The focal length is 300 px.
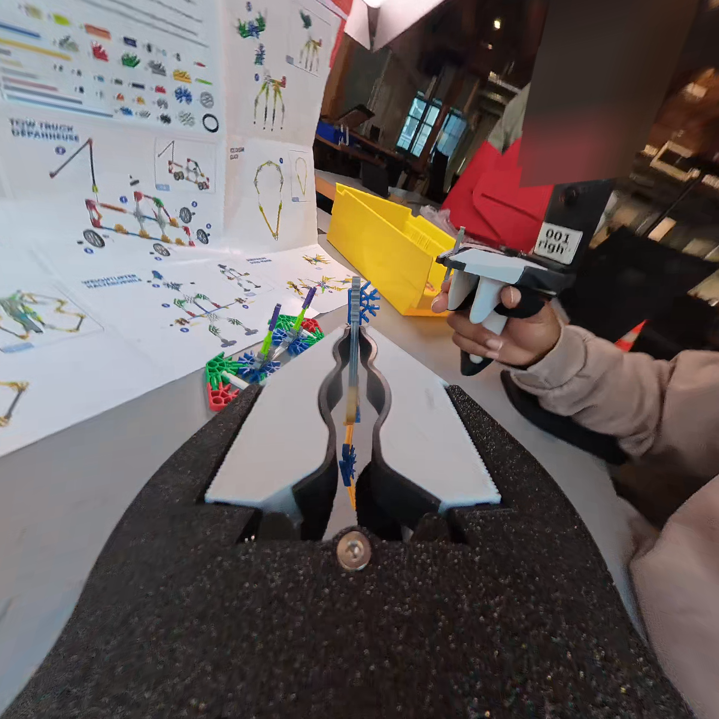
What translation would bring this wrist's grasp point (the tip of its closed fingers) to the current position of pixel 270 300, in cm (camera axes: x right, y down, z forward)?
(-10.5, -5.6, 20.6)

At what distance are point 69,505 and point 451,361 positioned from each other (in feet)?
1.310

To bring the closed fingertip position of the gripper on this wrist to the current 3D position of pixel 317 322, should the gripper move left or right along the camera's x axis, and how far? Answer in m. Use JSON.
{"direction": "left", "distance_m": 0.049}

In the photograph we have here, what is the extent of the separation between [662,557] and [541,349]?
19.9cm

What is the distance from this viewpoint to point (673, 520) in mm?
284

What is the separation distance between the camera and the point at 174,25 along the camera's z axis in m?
0.250

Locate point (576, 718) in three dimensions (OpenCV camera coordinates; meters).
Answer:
(0.026, 0.044, 0.037)

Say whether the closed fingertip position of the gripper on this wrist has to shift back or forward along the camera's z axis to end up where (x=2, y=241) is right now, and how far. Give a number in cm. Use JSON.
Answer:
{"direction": "forward", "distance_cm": 8.6}

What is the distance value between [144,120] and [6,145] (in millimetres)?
99

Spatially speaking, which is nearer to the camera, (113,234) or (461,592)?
(461,592)

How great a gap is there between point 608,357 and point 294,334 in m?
0.358

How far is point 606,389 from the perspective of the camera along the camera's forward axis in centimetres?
35.9

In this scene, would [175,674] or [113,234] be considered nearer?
[175,674]

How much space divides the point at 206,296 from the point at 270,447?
292 mm

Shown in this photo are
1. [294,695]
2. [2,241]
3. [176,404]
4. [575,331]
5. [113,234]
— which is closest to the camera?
[294,695]

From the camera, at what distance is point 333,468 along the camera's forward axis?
77mm

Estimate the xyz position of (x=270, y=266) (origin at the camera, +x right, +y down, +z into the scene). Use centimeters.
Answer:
(-12.6, -13.2, 42.6)

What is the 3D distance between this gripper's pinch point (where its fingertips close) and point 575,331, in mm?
309

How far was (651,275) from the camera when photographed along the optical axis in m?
1.079

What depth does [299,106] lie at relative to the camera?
0.412 metres

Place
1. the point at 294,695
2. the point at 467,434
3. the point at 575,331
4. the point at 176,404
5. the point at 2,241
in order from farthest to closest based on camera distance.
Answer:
the point at 575,331 > the point at 2,241 > the point at 176,404 > the point at 467,434 > the point at 294,695

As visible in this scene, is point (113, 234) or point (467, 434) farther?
point (113, 234)

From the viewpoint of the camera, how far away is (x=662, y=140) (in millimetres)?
4835

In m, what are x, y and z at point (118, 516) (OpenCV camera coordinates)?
(-0.120, 0.078, 0.150)

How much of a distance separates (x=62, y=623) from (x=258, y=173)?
0.456 metres

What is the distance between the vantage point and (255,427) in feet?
0.267

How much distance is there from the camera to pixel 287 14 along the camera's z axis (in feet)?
1.106
